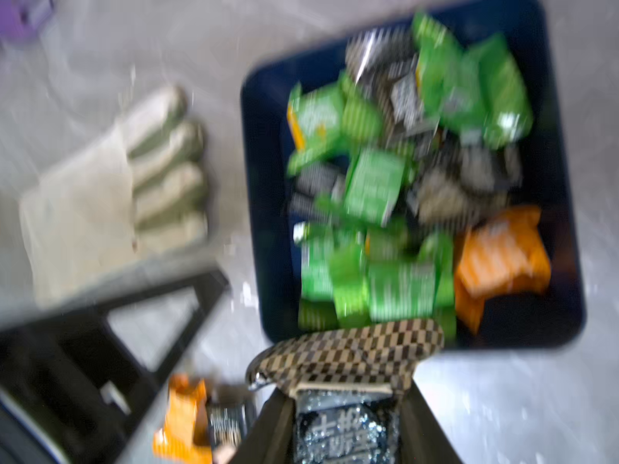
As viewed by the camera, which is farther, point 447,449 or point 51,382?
point 51,382

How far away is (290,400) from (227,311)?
196 mm

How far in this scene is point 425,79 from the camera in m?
0.147

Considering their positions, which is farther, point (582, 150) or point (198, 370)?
point (198, 370)

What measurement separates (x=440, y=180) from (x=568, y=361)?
0.486 feet

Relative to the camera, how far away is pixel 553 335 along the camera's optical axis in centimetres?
12.3

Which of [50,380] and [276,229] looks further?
[276,229]

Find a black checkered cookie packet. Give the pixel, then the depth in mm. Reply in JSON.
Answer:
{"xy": [347, 353], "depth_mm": 81}

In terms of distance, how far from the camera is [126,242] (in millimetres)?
293

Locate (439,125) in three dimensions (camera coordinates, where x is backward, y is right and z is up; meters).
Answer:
(-0.162, 0.085, 0.065)

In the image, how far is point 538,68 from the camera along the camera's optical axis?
13.7 cm

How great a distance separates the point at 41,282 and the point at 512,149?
0.495 m

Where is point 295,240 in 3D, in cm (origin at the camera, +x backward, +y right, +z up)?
(-22.2, -1.0, -0.7)

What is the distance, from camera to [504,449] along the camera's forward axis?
0.175 metres

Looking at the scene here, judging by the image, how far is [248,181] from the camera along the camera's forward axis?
18.6 centimetres

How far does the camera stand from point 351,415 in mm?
71

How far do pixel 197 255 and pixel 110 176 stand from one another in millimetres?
130

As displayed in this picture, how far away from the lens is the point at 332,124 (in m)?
0.189
